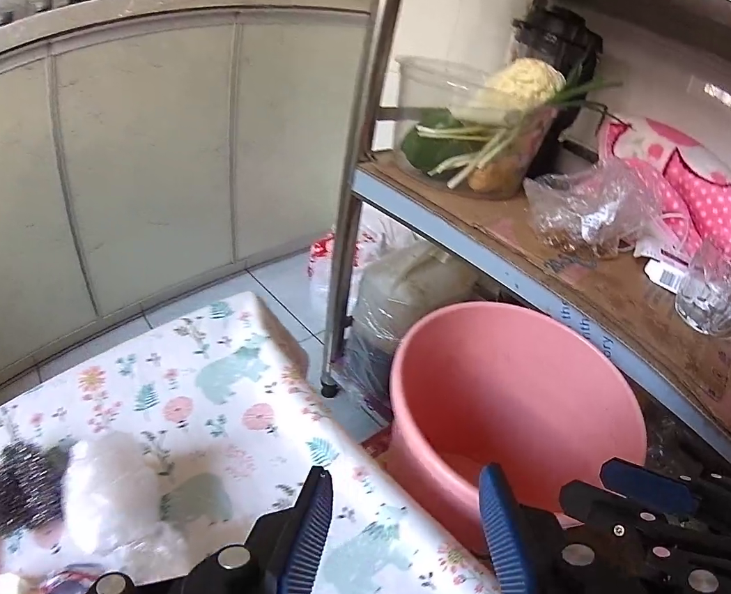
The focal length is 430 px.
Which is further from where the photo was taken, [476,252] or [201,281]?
[201,281]

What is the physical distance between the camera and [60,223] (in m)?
0.736

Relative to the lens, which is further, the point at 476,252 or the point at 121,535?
the point at 476,252

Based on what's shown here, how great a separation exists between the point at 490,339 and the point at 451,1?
2.714ft

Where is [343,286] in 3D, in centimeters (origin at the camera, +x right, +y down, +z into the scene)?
(-3.8, -1.9, 73.8)

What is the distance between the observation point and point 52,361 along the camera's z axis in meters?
0.871

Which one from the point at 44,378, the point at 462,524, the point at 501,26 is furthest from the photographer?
the point at 44,378

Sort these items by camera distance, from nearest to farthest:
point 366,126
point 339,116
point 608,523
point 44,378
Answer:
point 608,523, point 366,126, point 44,378, point 339,116

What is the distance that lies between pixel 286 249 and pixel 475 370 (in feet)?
3.034

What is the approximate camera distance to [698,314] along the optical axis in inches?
14.43

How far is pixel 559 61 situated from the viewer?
1.742ft

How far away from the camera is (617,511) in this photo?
0.480 ft

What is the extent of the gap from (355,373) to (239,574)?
2.302 ft

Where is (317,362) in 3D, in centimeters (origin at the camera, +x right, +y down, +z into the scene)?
(-11.2, 15.0, 98.0)

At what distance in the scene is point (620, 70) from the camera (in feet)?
1.931

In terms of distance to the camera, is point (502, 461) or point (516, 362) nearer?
point (516, 362)

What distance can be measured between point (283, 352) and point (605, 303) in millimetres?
313

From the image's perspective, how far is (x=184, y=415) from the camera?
277 mm

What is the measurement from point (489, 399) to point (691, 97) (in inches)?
24.13

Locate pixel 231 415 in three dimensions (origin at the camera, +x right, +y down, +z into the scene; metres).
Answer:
(-0.096, 0.080, 0.283)

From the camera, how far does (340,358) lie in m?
0.832

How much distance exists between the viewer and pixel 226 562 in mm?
69

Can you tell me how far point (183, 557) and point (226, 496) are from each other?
6.3 centimetres
